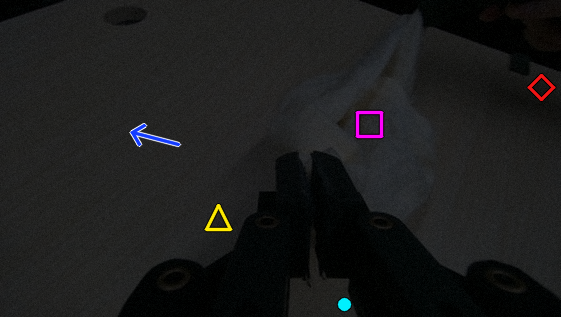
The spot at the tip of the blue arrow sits 242 millimetres from the camera.
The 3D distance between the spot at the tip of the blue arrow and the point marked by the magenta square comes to 192 millimetres.
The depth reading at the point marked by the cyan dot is 173 millimetres.
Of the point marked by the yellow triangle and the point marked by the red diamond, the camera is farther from the point marked by the red diamond.
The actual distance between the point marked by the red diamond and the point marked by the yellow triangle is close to 384 millimetres.
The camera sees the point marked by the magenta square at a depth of 205 millimetres.
